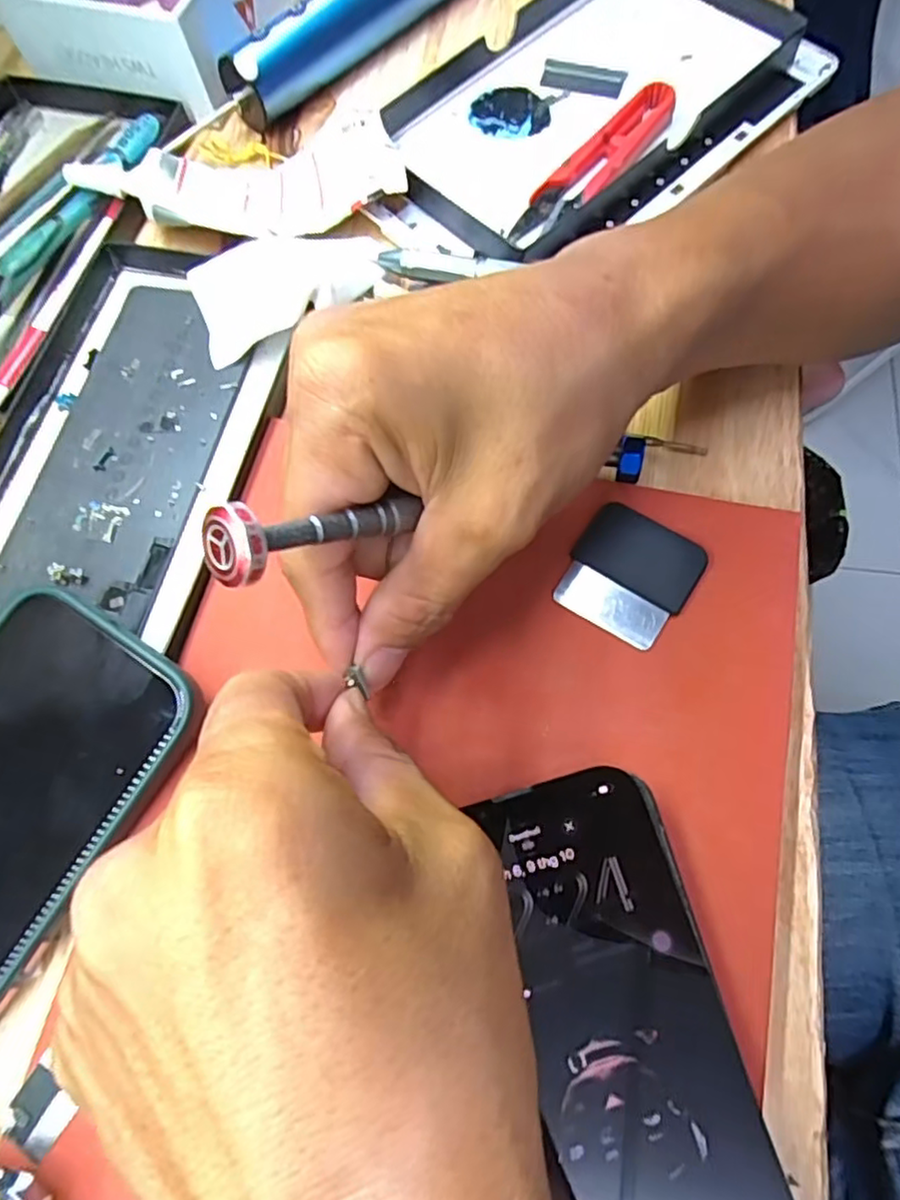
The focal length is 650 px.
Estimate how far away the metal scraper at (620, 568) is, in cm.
21.8
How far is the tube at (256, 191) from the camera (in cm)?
27.6
